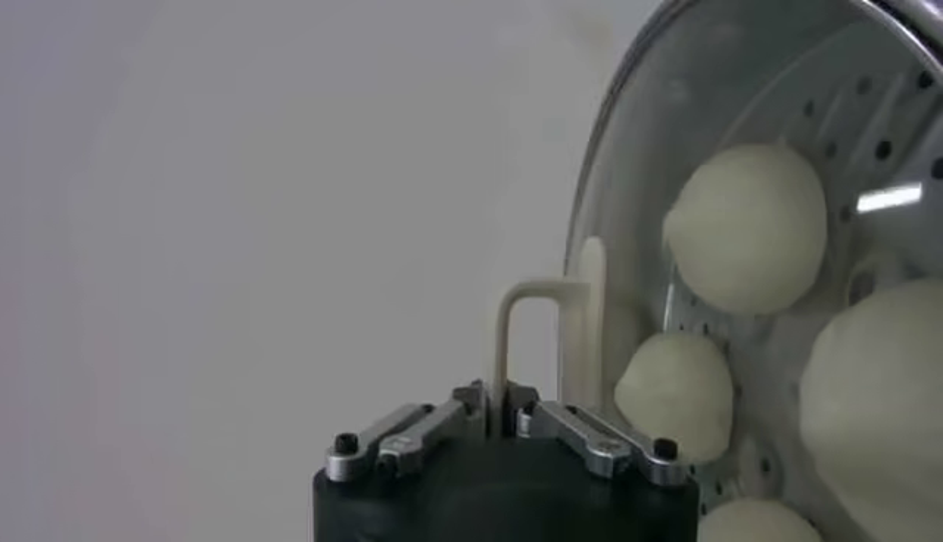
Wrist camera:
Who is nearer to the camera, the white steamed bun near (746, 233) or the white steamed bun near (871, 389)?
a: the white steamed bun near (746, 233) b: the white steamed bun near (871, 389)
b
